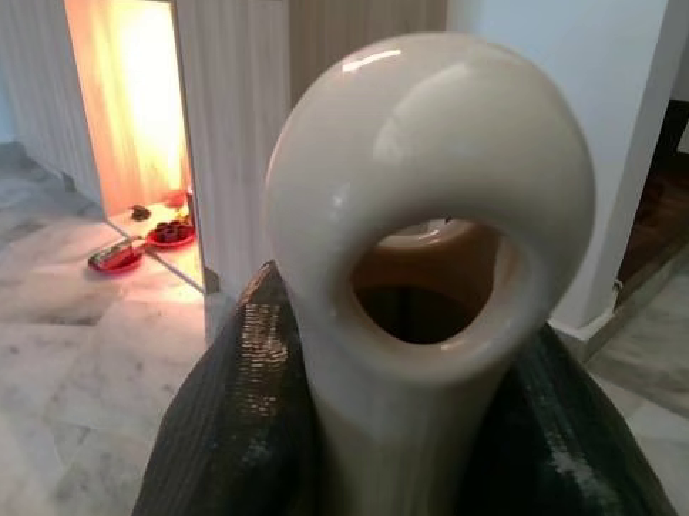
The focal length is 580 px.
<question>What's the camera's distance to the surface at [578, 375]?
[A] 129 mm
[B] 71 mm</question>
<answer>B</answer>
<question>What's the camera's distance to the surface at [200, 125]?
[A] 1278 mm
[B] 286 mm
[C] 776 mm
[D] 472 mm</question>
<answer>A</answer>
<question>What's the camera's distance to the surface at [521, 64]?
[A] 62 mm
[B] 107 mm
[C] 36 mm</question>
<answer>A</answer>
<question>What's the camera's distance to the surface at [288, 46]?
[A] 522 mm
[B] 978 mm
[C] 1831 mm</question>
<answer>B</answer>
